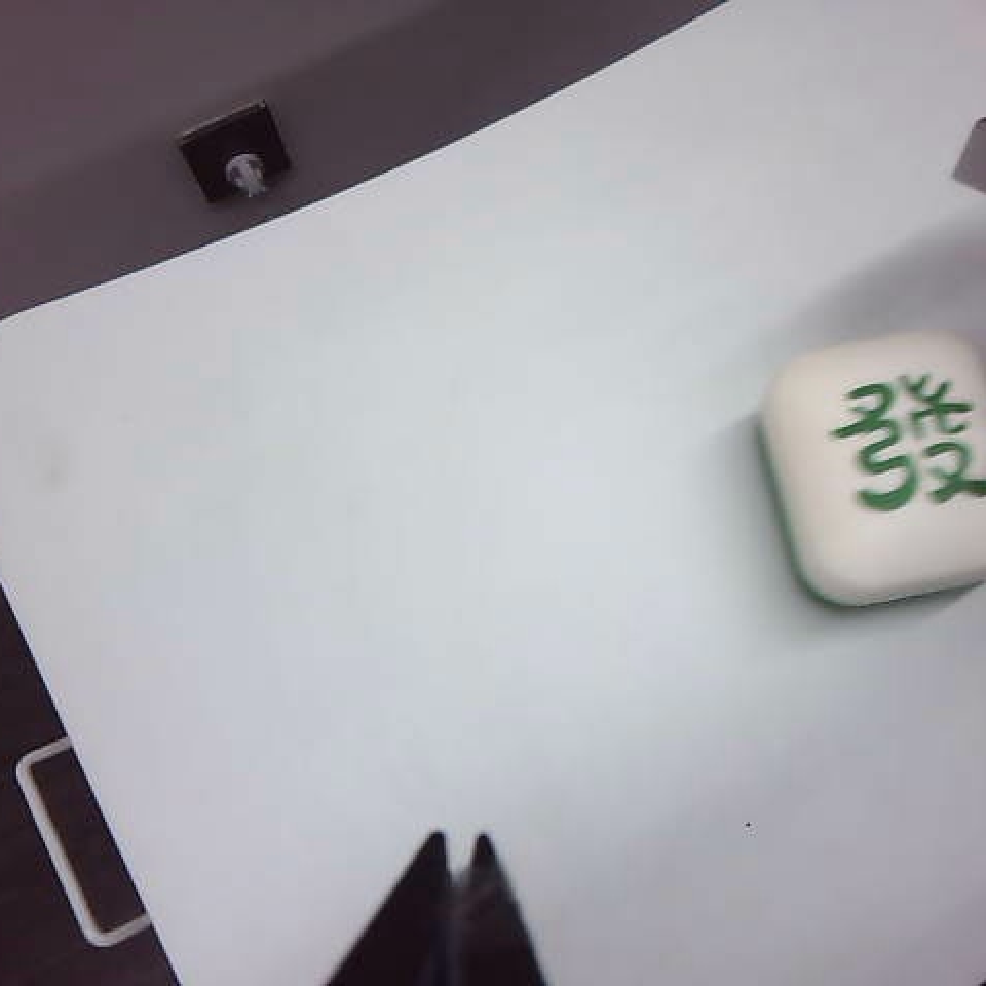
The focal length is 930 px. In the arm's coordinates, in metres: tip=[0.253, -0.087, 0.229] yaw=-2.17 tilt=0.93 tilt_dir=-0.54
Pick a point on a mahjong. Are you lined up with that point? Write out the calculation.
Mahjong: at (898, 469)
Spot straight below the gripper: (571, 902)
Gap right in the picture ≈ 0.124 m
Gap up in the picture ≈ 0.153 m
Picture right, in the arm's axes = (cos(yaw), sin(yaw)) = (cos(-2.17), sin(-2.17)) = (-0.564, -0.826)
Picture up, in the arm's axes = (-sin(yaw), cos(yaw)) = (0.826, -0.564)
Move = gap right · picture right + gap up · picture up = 0.124 · (-0.564, -0.826) + 0.153 · (0.826, -0.564) = (0.056, -0.189) m
Goal = tip + move = (0.253, -0.087) + (0.056, -0.189) = (0.309, -0.276) m
Length of the move = √(0.056² + (-0.189)²) = 0.197 m
Lined up (within 0.02 m)? 0.197 ≥ 0.02, so no
